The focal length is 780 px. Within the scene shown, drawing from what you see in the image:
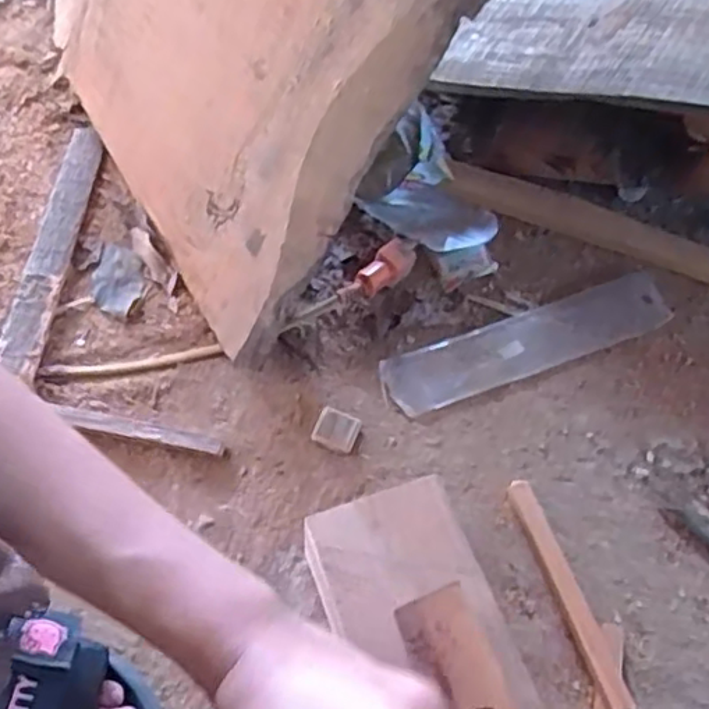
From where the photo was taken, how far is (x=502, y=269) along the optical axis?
0.70 m

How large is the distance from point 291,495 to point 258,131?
0.871 feet

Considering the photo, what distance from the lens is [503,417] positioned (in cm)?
63.4

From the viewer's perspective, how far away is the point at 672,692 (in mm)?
534

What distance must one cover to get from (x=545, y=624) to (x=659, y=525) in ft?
0.40

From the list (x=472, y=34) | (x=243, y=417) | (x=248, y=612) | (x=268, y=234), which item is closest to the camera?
(x=248, y=612)

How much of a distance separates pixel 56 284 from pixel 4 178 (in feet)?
0.52

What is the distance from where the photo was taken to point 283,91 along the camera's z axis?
0.51 meters

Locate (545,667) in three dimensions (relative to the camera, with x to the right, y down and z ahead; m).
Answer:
(0.133, 0.219, 0.542)

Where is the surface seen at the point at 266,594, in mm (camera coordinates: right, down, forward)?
(-36, 99, 322)

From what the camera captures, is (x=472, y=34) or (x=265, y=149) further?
(x=472, y=34)

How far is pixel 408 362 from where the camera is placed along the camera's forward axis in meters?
0.66

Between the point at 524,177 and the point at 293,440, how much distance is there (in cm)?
33.7

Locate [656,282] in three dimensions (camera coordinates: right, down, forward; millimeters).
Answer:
(270, -65, 697)

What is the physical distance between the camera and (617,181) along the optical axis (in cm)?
70.4

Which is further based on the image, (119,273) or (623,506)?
(119,273)

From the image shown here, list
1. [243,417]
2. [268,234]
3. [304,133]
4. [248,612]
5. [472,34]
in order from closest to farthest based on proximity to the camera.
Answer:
1. [248,612]
2. [304,133]
3. [268,234]
4. [243,417]
5. [472,34]

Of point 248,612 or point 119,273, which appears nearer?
point 248,612

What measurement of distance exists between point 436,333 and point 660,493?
0.726ft

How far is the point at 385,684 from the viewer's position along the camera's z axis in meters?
0.28

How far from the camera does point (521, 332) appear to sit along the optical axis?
2.219 feet

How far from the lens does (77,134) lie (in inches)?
30.01

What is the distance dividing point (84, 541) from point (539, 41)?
24.21 inches
